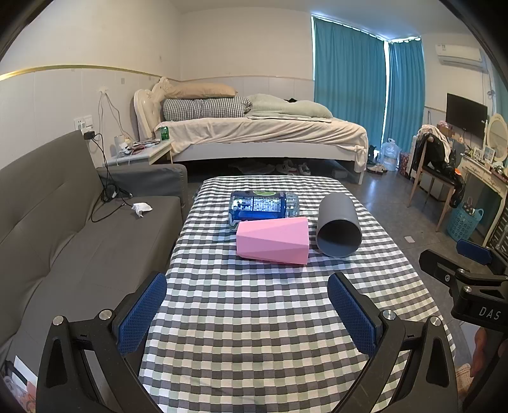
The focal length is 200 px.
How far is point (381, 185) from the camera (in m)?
1.822
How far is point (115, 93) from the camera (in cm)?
101.7
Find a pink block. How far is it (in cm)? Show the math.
Pixel: (281, 240)
Edges: (236, 240), (309, 240)
Size in pixels = 309 − 236 = 73 px
Physical size ≈ 9.6 cm
Distance from the camera = focal length × physical size / size in pixels = 200 × 9.6 / 73 = 26.3 cm
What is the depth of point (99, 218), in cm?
75.6
